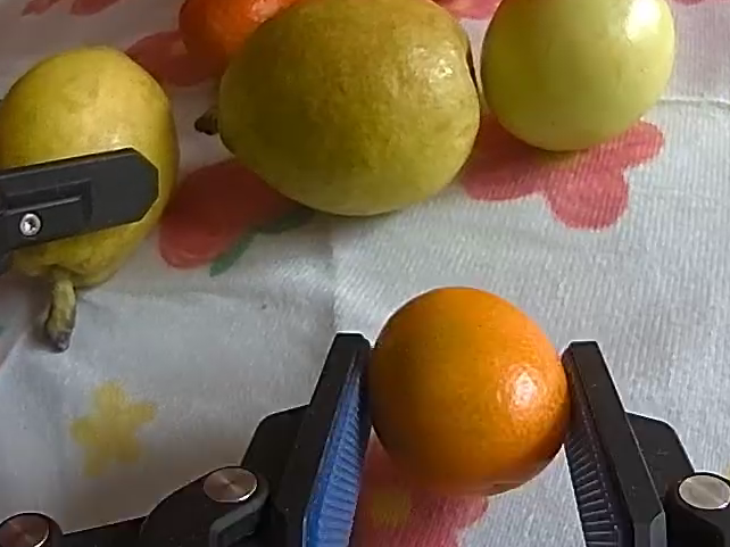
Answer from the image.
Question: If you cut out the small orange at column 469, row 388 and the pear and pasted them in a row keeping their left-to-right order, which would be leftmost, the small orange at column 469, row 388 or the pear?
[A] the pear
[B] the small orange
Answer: A

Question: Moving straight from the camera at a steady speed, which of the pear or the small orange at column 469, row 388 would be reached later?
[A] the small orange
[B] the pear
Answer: B

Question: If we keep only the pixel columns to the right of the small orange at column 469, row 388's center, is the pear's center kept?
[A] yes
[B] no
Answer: B

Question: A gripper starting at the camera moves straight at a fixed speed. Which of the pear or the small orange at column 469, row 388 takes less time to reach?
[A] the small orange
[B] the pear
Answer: A

